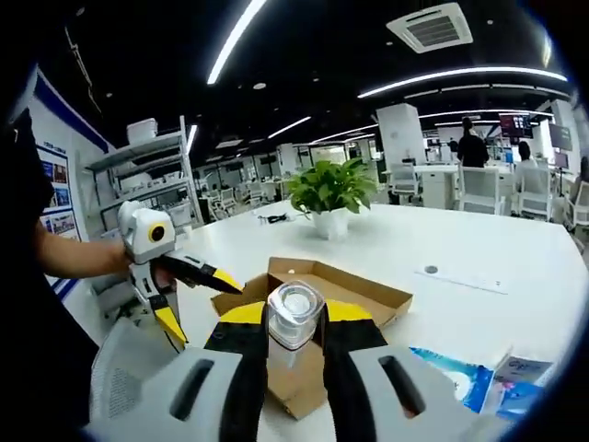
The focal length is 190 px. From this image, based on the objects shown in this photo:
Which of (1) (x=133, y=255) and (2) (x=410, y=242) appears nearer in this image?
(1) (x=133, y=255)

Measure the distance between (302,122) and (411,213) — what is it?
5.105 meters

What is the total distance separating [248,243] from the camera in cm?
97.0

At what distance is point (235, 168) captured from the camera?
616.7 centimetres

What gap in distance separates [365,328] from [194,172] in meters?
6.934

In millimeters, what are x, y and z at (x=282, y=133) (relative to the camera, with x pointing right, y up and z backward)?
(-424, 2707, -5711)

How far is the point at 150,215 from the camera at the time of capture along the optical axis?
21.4 centimetres

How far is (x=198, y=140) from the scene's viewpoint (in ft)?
15.528

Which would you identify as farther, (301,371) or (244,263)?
(244,263)

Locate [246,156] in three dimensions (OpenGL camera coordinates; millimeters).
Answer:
(-1642, 2088, -6093)

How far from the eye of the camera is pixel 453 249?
1.562ft

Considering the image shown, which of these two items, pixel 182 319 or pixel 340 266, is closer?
pixel 182 319

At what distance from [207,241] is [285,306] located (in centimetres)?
116.9

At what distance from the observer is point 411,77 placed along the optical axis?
2.457 metres

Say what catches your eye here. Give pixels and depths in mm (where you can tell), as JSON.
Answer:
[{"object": "upright foam bottle", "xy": [294, 318], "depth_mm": 96}, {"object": "open cardboard box", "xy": [363, 297], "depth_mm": 399}, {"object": "potted plant", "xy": [329, 191], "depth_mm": 689}, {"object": "white table", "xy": [460, 277]}]

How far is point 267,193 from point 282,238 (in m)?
5.085

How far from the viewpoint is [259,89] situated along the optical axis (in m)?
2.952

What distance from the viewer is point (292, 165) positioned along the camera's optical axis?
19.342 feet
